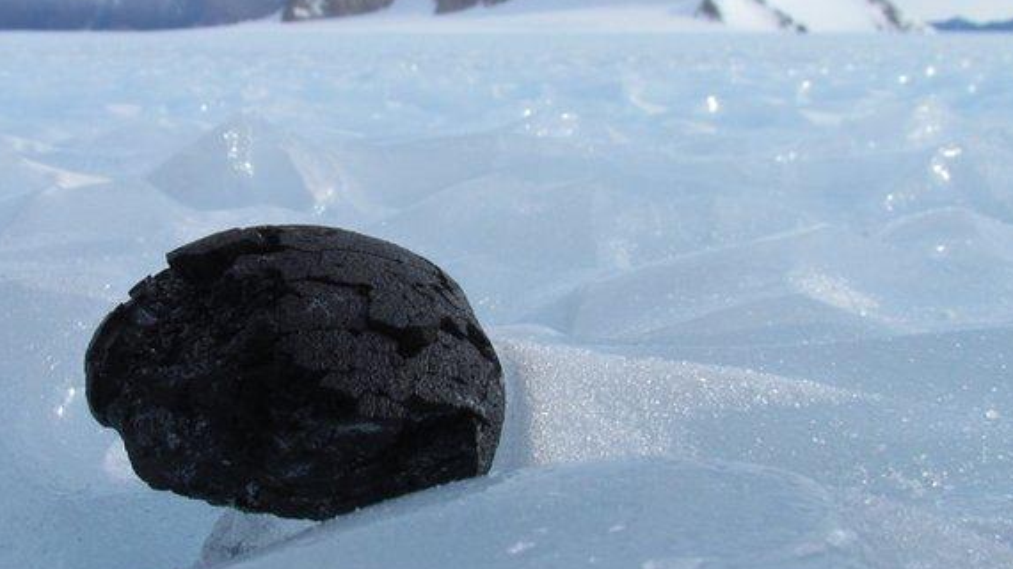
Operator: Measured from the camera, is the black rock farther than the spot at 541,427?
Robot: no
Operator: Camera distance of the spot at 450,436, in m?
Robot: about 0.347 metres
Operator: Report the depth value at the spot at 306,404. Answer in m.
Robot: about 0.337 metres
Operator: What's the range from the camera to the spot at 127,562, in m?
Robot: about 0.371 metres
